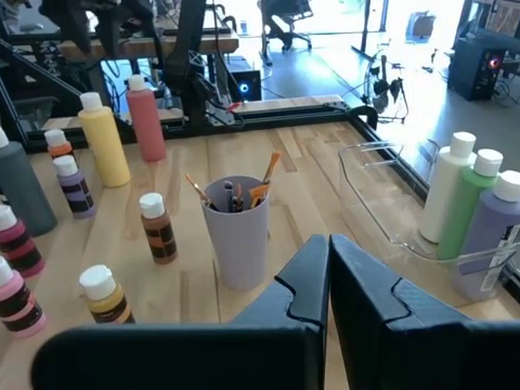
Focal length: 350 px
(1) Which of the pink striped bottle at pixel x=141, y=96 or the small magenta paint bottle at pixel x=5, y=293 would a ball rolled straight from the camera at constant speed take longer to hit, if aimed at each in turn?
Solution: the pink striped bottle
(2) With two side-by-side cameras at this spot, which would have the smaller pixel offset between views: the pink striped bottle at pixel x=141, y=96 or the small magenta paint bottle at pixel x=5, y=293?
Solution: the pink striped bottle
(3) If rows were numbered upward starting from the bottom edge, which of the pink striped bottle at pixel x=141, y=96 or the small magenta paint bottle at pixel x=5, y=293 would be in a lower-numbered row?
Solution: the small magenta paint bottle
